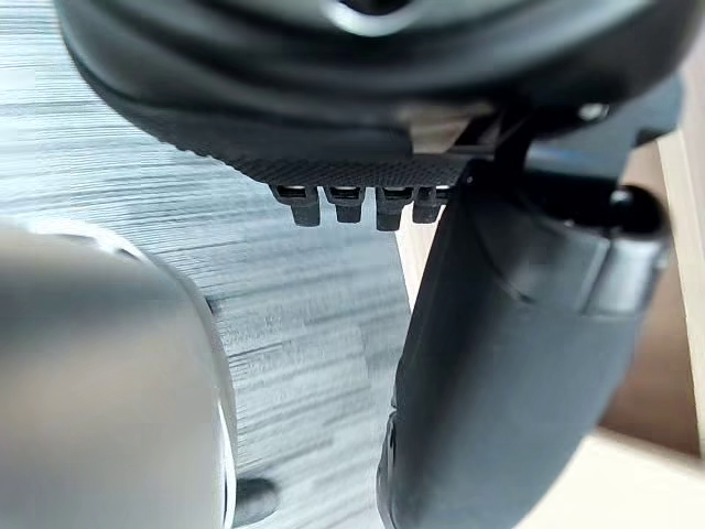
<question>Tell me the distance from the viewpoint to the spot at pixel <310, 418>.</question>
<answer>approx. 58.6 cm</answer>
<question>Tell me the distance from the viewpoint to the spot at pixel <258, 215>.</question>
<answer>approx. 56.3 cm</answer>
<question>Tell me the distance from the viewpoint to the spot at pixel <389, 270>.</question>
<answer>approx. 66.4 cm</answer>
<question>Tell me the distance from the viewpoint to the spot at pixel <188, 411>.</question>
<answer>approx. 12.3 cm</answer>
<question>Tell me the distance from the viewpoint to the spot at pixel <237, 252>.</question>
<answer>approx. 54.7 cm</answer>
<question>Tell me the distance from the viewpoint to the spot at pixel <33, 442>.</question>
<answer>approx. 7.5 cm</answer>
